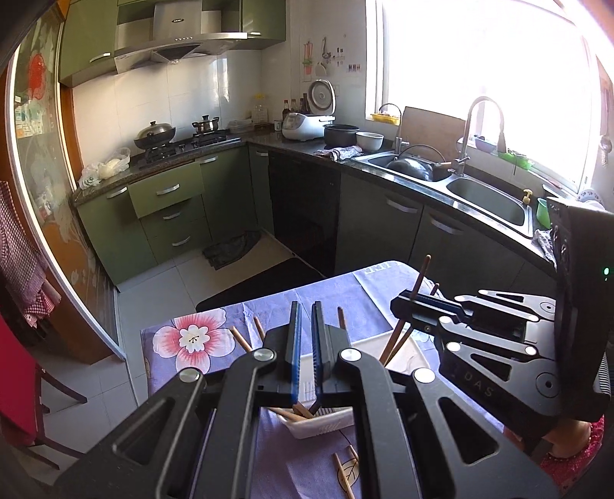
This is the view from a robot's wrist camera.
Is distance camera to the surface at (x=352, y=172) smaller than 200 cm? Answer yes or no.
Yes.

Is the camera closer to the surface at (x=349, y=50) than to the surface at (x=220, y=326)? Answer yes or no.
No.

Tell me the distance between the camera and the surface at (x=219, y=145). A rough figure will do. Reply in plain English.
From the lens, the surface at (x=219, y=145) is about 141 cm away.

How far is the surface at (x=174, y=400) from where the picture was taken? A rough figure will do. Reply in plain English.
The depth at the surface at (x=174, y=400) is 5 cm.

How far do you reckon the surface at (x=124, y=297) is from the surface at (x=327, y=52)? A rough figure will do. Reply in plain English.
The vector from the surface at (x=124, y=297) to the surface at (x=327, y=52) has a length of 235 cm.

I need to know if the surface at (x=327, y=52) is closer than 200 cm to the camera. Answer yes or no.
Yes.

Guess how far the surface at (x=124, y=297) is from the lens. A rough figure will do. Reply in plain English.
The surface at (x=124, y=297) sits 135 cm from the camera.

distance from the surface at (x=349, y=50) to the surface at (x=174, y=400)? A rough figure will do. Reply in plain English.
The 3D distance between the surface at (x=349, y=50) and the surface at (x=174, y=400) comes to 180 cm.

